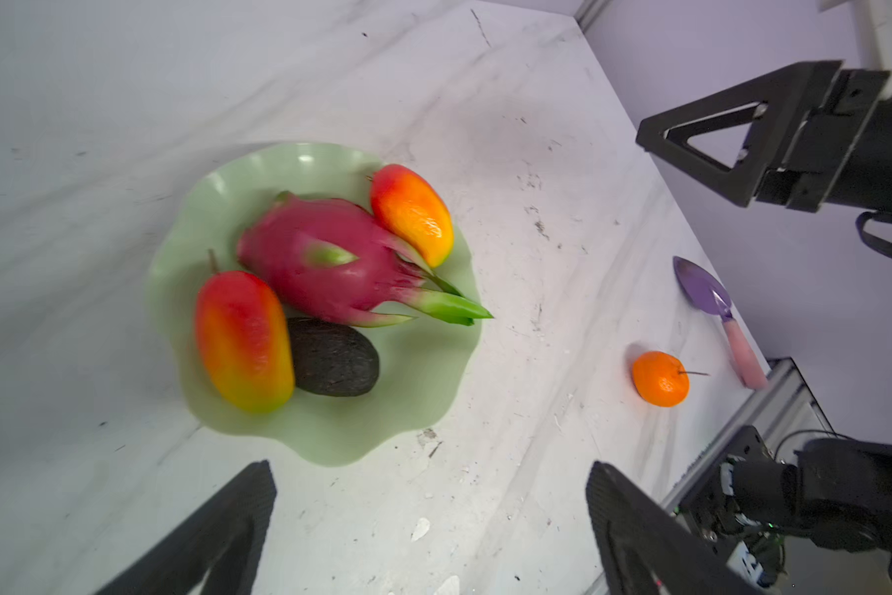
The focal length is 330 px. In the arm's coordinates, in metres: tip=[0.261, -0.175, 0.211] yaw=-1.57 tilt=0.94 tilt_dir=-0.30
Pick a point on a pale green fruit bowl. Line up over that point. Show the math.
Pale green fruit bowl: pixel (331, 428)
Spot straight below the gripper: (349, 467)
Error right in the image ≈ -0.011 m
Error up in the image ≈ 0.022 m
Image right, in the arm's axes = (cos(yaw), sin(yaw)) = (cos(-1.57), sin(-1.57)) = (0.001, -1.000)
Image up, in the arm's axes = (-sin(yaw), cos(yaw)) = (1.000, 0.001)
Move = error right × image right + error up × image up = -0.011 × (0.001, -1.000) + 0.022 × (1.000, 0.001) = (0.022, 0.011) m
New position = tip + move = (0.261, -0.175) + (0.022, 0.011) = (0.283, -0.164) m
Distance to move = √(0.022² + 0.011²) = 0.025 m
Already lined up (within 0.02 m)? 0.025 ≥ 0.02, so no
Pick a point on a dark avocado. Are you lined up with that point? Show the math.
Dark avocado: pixel (335, 356)
Spot straight below the gripper: (349, 467)
Error right in the image ≈ -0.015 m
Error up in the image ≈ 0.066 m
Image right, in the arm's axes = (cos(yaw), sin(yaw)) = (cos(-1.57), sin(-1.57)) = (0.001, -1.000)
Image up, in the arm's axes = (-sin(yaw), cos(yaw)) = (1.000, 0.001)
Move = error right × image right + error up × image up = -0.015 × (0.001, -1.000) + 0.066 × (1.000, 0.001) = (0.066, 0.015) m
New position = tip + move = (0.261, -0.175) + (0.066, 0.015) = (0.327, -0.160) m
Distance to move = √(0.066² + 0.015²) = 0.068 m
Lined up (within 0.02 m)? 0.068 ≥ 0.02, so no
